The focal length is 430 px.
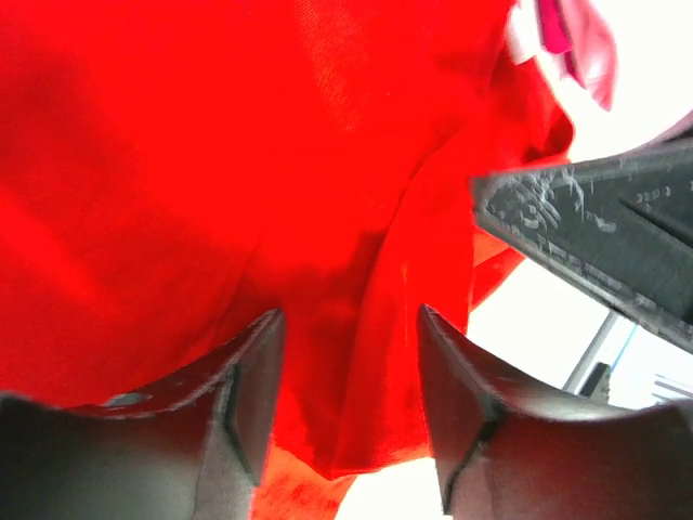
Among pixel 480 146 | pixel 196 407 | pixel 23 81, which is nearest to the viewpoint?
pixel 196 407

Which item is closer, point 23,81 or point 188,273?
point 23,81

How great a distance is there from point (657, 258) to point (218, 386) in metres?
0.115

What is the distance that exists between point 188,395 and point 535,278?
0.910ft

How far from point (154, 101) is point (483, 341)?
0.231 m

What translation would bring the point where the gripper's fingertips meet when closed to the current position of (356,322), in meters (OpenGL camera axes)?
(0.003, -0.004, -0.014)

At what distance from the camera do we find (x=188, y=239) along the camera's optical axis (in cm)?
11.5

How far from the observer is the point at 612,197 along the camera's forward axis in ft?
0.368

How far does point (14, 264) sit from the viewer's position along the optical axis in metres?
0.091

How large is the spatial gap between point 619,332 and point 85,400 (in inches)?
21.20

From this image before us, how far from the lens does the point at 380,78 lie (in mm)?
145

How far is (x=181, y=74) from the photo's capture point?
0.105m

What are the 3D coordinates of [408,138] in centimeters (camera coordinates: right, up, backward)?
(2.1, 4.7, -16.0)

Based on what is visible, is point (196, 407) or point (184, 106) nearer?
point (196, 407)

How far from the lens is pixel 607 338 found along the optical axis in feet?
1.513

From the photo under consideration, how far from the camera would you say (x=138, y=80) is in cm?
9.9

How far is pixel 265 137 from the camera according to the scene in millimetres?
124

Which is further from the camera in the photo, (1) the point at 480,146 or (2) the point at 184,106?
(1) the point at 480,146

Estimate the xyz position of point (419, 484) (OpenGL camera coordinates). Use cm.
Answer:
(4.1, -13.6, -25.7)

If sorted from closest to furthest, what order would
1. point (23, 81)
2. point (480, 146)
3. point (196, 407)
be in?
point (196, 407)
point (23, 81)
point (480, 146)

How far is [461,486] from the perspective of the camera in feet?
0.271

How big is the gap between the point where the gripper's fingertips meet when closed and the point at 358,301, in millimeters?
14

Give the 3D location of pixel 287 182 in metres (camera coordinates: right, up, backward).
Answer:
(-0.020, 0.025, -0.132)

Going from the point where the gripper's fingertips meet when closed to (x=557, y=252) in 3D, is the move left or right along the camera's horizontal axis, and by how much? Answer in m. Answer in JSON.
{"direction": "right", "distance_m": 0.058}

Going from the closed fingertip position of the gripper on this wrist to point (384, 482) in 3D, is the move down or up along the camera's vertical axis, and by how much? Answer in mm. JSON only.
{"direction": "down", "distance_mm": 101}

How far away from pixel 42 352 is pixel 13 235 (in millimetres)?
28
